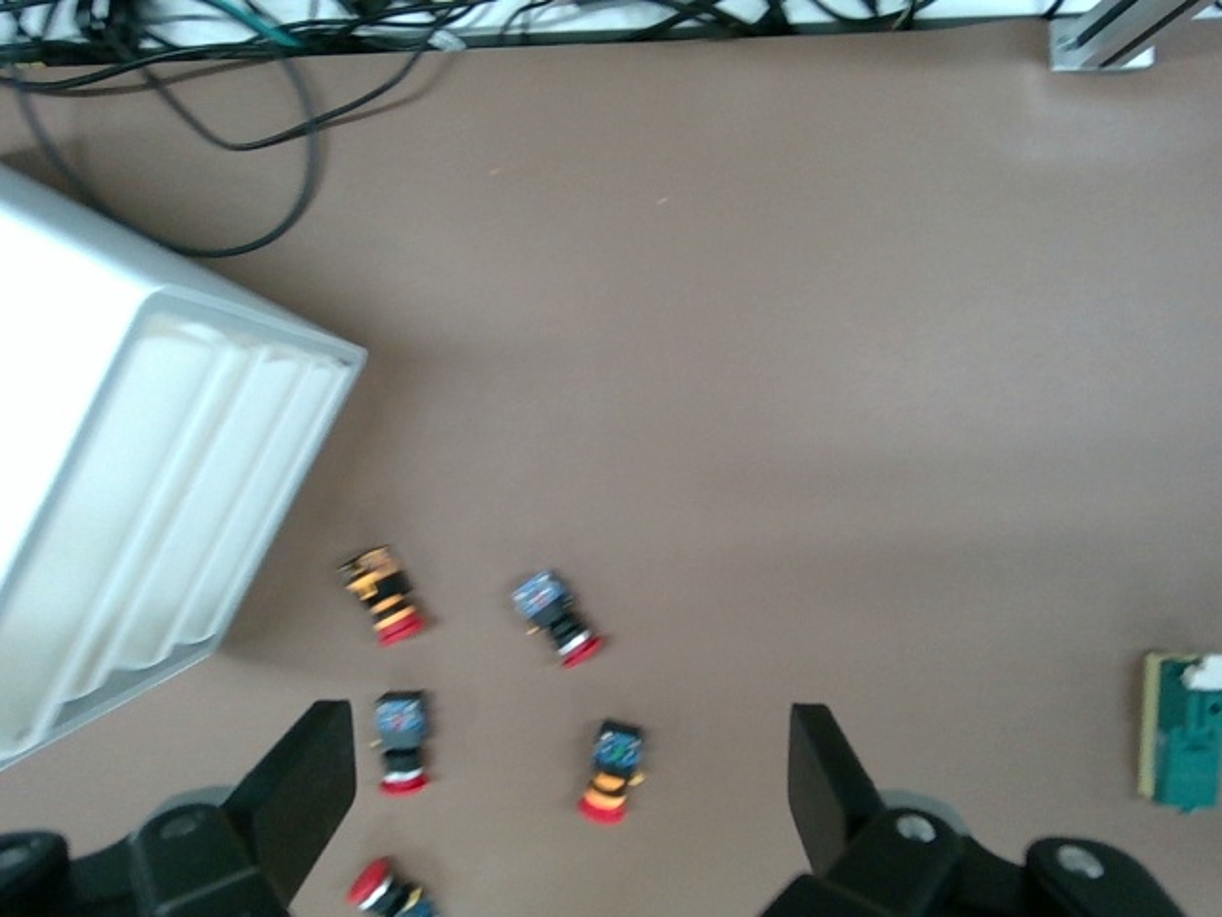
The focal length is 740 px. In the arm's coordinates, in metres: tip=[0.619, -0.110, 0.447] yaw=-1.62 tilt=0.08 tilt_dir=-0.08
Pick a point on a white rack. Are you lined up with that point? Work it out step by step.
White rack: at (134, 497)
Spot straight below the gripper: (604, 536)
Error right in the image ~ -0.252 m
Error up in the image ~ 0.048 m
Image right, in the arm's axes = (cos(yaw), sin(yaw)) = (cos(-1.62), sin(-1.62)) = (-0.049, -0.999)
Image up, in the arm's axes = (-sin(yaw), cos(yaw)) = (0.999, -0.049)
Move = error right * image right + error up * image up = -0.252 * (-0.049, -0.999) + 0.048 * (0.999, -0.049) = (0.060, 0.249) m
Target = tip + move = (0.619, -0.110) + (0.060, 0.249) = (0.679, 0.139) m
Length of the move = sqrt(0.060**2 + 0.249**2) = 0.256 m
Lined up (within 0.02 m)? 0.256 >= 0.02, so no
